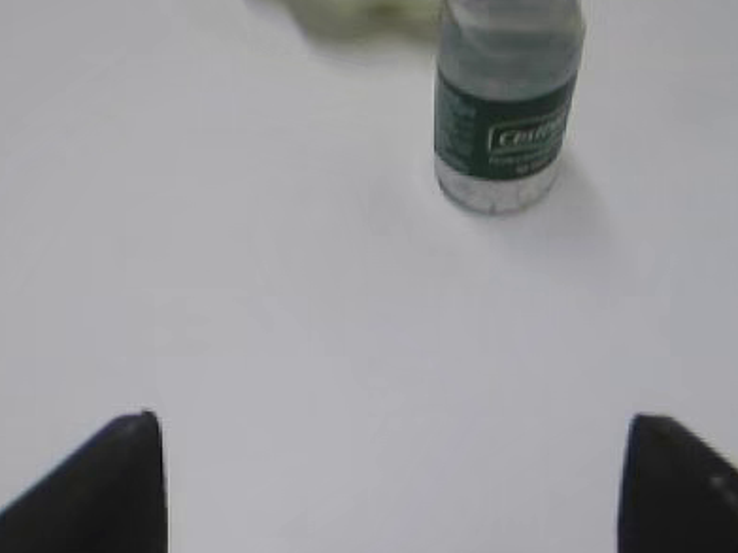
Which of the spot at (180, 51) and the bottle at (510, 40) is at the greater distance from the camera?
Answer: The spot at (180, 51) is the more distant one.
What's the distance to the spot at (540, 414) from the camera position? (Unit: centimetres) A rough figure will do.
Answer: It's about 37 centimetres away.
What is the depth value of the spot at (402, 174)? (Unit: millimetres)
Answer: It's roughly 447 millimetres from the lens.
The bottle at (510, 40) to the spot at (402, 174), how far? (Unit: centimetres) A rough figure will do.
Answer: The distance is about 11 centimetres.
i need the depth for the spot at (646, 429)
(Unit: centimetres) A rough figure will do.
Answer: About 11 centimetres.
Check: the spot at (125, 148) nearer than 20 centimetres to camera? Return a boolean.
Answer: false
